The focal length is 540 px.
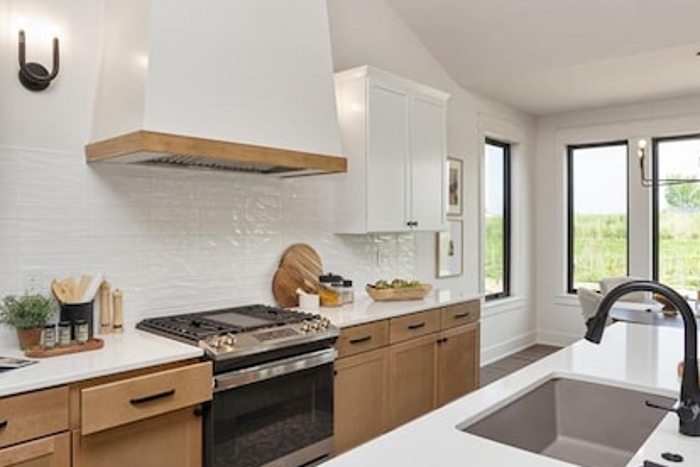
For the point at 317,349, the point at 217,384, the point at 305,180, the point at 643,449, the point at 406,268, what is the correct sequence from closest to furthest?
the point at 643,449 → the point at 217,384 → the point at 317,349 → the point at 305,180 → the point at 406,268

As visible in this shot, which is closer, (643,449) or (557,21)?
(643,449)

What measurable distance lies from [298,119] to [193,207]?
0.74 m

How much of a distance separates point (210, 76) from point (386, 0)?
7.75 feet

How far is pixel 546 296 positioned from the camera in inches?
246

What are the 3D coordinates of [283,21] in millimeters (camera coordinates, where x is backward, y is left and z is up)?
(-2754, 339, 1077)

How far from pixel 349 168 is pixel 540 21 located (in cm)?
186

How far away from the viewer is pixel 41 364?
1.96 meters

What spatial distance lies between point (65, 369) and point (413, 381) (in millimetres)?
2075

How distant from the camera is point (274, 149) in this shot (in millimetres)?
2638

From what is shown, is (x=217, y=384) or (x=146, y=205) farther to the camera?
(x=146, y=205)

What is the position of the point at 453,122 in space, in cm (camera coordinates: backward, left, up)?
(-499, -96, 102)

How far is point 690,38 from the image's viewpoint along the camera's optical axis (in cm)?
371

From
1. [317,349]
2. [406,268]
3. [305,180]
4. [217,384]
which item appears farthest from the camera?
[406,268]

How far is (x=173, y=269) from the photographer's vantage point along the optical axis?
2825 millimetres

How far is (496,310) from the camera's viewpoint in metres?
5.59

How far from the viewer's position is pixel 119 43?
2.43 meters

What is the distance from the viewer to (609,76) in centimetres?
465

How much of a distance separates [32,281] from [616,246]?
5.51m

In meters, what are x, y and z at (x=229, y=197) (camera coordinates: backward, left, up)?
(-3.08, 0.69, 0.21)

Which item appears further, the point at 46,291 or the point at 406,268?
the point at 406,268

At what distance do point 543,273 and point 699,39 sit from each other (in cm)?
315

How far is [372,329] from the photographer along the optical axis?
3053 millimetres
